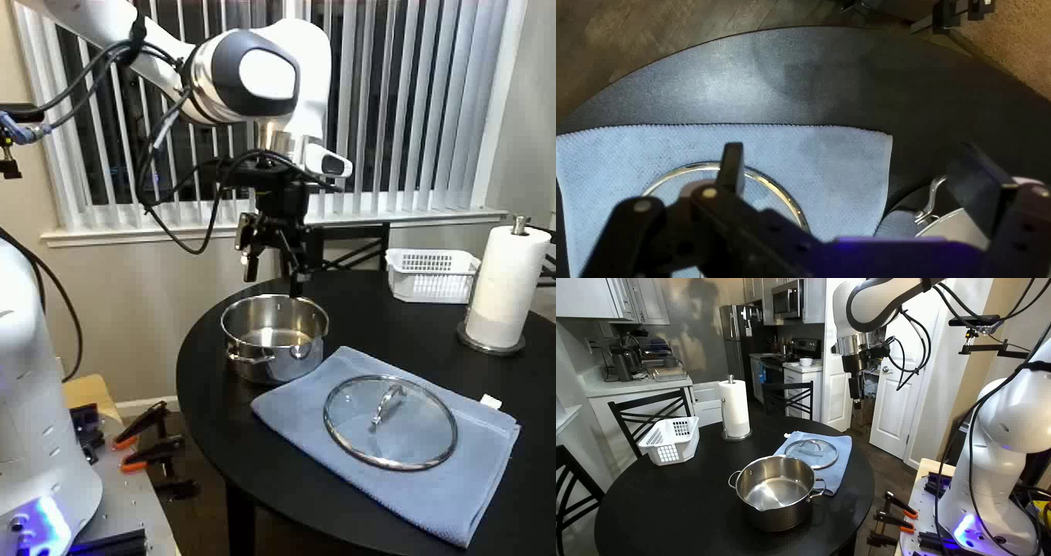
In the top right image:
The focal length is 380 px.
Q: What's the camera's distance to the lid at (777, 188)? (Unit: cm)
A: 48.5
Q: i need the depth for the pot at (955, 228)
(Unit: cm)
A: 43.6
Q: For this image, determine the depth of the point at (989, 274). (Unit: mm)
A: 78
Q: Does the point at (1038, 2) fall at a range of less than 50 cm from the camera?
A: Nope.
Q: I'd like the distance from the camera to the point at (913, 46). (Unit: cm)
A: 47.0
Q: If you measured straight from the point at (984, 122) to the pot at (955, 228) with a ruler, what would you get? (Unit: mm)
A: 143
